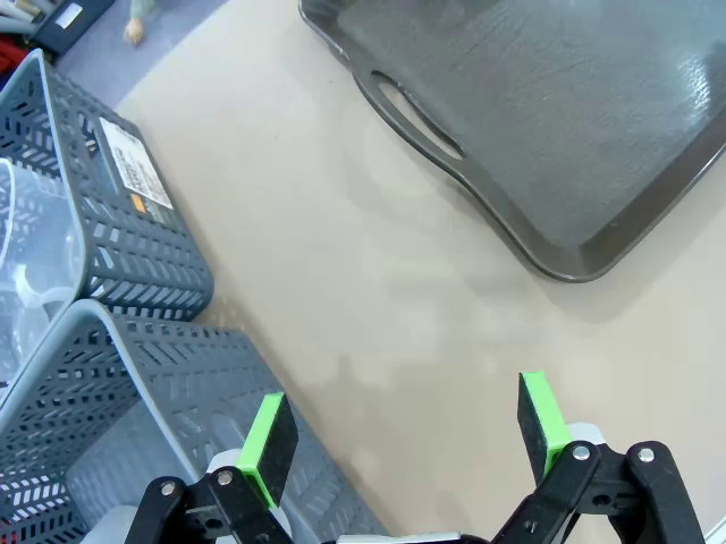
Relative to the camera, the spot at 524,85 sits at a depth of 237 millimeters.
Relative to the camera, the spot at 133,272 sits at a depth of 191 millimeters.
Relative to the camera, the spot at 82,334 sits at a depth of 163 millimeters.
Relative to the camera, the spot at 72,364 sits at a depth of 177 millimeters.
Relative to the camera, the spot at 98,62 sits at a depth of 1691 millimeters.
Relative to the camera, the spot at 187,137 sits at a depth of 300 millimeters.
